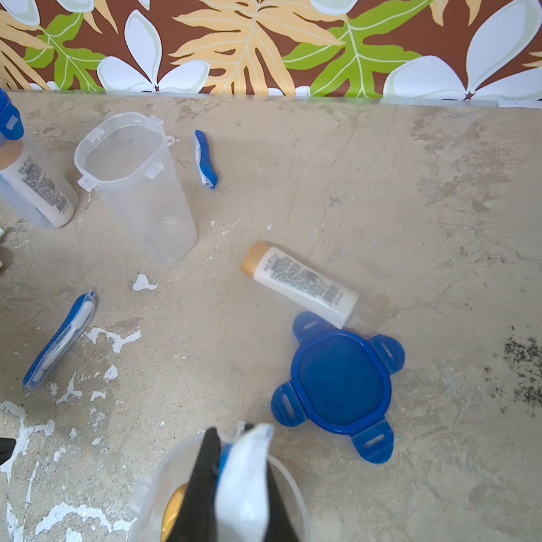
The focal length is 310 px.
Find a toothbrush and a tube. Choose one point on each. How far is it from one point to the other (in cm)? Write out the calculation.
Toothbrush: at (77, 320), depth ≈ 33.6 cm
Tube: at (270, 266), depth ≈ 31.8 cm
Gap in the image plane ≈ 21.7 cm
Depth gap = 33.6 - 31.8 = 1.8 cm
Total distance = sqrt(gap in the image plane^2 + depth gap^2) = sqrt(21.7^2 + 1.8^2) = 21.8 cm
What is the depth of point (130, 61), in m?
0.539
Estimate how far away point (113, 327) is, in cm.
34.1
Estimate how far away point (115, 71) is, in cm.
56.2
